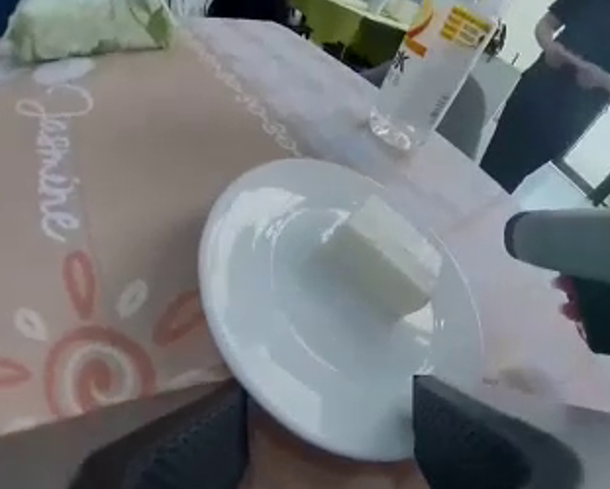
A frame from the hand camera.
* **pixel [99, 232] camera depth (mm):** 131
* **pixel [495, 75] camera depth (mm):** 2973
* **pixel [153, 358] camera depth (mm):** 105
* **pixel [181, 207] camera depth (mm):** 154
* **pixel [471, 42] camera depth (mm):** 178
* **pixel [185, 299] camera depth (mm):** 123
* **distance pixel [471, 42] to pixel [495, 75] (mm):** 4082
